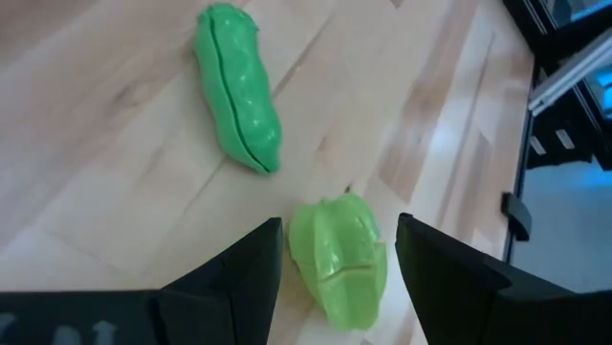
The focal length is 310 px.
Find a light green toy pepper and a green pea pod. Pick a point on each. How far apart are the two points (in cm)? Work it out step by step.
Light green toy pepper: at (338, 250), depth ~ 14.9 cm
Green pea pod: at (232, 71), depth ~ 14.6 cm
Difference in the image plane ~ 9.9 cm
Depth difference = 14.9 - 14.6 = 0.3 cm
Total distance = sqrt(difference in the image plane**2 + depth difference**2) = sqrt(9.9**2 + 0.3**2) = 9.9 cm
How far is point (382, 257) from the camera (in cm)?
16.3
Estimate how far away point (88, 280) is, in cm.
12.3
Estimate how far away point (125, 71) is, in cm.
14.4
